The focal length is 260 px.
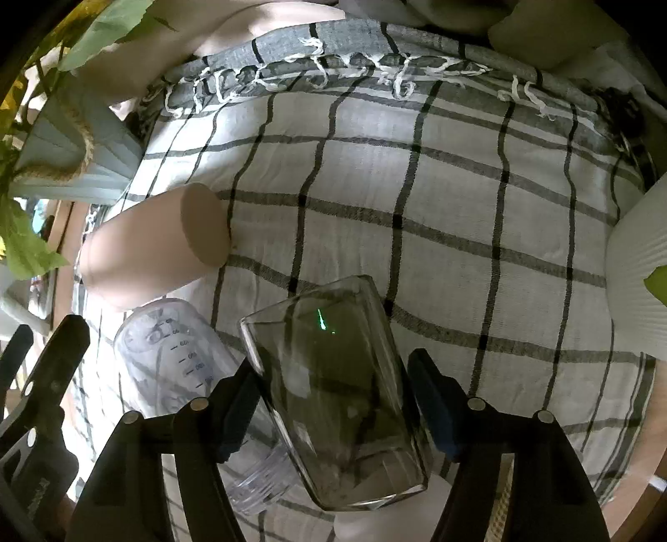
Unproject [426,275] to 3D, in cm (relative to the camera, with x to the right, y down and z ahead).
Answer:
(5.0, -0.6, 13.8)

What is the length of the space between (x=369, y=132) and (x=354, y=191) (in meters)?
0.048

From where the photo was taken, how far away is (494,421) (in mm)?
62

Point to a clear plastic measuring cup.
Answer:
(183, 383)

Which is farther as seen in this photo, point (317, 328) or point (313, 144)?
point (313, 144)

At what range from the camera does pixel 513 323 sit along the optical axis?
0.408 feet

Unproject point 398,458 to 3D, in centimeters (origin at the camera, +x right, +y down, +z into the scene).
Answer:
(2.3, 6.4, 7.8)

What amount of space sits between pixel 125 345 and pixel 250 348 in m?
0.089

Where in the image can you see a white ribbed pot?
[637,267]

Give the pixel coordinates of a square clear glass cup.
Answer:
(333, 391)

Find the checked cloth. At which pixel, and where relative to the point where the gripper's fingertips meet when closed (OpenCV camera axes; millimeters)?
[437, 187], offset (61, -97, 12)

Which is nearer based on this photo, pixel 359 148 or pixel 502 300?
pixel 502 300

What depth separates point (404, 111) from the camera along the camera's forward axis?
0.150 meters

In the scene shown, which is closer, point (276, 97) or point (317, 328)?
point (317, 328)

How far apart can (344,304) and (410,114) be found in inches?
5.98

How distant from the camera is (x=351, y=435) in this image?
8.2 cm

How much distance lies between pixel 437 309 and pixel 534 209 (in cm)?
9.8

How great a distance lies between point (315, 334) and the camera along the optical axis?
0.295 feet

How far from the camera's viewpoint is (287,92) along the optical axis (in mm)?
169

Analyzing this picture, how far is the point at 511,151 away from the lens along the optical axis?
132 mm

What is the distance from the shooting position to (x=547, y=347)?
0.117 metres
